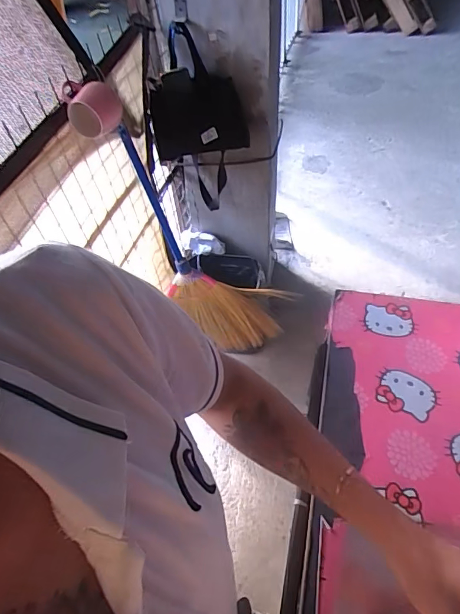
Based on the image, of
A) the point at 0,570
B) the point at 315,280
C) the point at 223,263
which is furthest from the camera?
the point at 315,280

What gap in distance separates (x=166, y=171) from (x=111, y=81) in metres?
0.428

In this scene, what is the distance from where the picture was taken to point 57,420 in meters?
0.209

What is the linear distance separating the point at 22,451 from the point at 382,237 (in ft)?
7.474

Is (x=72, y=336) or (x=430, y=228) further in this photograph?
(x=430, y=228)

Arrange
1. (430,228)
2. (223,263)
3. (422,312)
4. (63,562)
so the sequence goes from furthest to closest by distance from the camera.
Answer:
1. (430,228)
2. (223,263)
3. (422,312)
4. (63,562)

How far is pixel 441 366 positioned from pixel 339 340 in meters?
0.159

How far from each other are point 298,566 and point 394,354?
341mm

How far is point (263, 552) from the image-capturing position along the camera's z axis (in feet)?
4.342

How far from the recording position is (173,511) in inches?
9.94

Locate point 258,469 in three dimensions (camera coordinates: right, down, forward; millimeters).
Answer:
(99, 559, 1490)

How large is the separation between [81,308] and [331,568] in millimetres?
458

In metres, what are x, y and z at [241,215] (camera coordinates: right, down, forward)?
(0.045, -0.353, 1.673)

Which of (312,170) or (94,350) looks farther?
(312,170)

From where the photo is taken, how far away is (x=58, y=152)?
87.1 cm

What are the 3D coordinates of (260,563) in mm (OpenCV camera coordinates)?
(92, 775, 1305)

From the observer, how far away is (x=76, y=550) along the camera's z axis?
0.207 metres

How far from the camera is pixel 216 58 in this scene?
3.914 feet

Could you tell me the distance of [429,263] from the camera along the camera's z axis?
2.138 metres

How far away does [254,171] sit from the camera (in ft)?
4.782

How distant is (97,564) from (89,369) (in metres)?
0.094

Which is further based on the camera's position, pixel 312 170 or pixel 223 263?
pixel 312 170

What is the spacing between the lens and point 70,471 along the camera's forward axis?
0.655ft
